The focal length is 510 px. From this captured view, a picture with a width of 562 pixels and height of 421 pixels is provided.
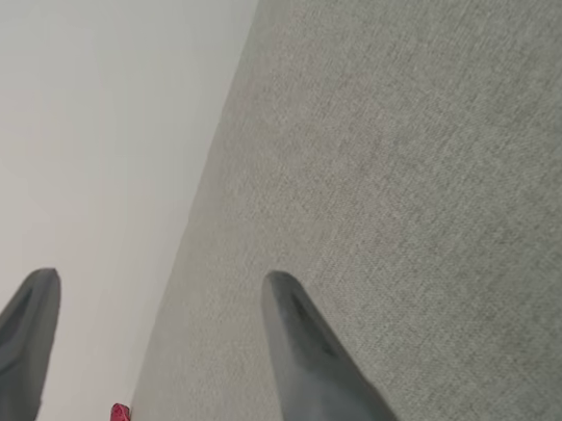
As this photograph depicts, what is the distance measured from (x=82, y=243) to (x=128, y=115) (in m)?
0.189

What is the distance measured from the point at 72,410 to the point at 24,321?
851 millimetres

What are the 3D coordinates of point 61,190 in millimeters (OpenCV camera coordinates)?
(-264, -23, 594)

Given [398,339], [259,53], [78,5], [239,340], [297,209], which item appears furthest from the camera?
[78,5]

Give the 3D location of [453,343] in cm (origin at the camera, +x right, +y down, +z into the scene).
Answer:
(4.8, 3.9, 16.7)

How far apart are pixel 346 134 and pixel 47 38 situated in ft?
1.350

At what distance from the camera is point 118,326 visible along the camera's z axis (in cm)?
73.4

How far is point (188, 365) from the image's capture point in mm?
375

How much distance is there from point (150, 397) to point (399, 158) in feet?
1.269

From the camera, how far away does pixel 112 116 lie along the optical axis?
56.4 centimetres

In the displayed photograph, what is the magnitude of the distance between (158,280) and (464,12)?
0.594 m

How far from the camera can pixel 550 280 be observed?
0.143m

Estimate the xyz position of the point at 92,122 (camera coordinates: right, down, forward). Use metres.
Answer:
(-0.212, -0.101, 0.560)

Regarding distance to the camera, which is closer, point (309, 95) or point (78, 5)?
point (309, 95)

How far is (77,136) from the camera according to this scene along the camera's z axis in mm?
564

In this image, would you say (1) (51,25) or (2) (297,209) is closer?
(2) (297,209)

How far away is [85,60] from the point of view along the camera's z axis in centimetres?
52.3

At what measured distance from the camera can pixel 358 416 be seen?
0.079 m

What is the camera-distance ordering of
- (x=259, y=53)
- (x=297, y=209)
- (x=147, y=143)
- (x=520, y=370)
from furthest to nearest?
(x=147, y=143) → (x=259, y=53) → (x=297, y=209) → (x=520, y=370)

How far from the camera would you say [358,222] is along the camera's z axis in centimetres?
21.1

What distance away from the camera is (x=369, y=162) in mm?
209

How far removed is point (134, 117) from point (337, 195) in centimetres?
40.7

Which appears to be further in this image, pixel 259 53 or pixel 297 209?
pixel 259 53
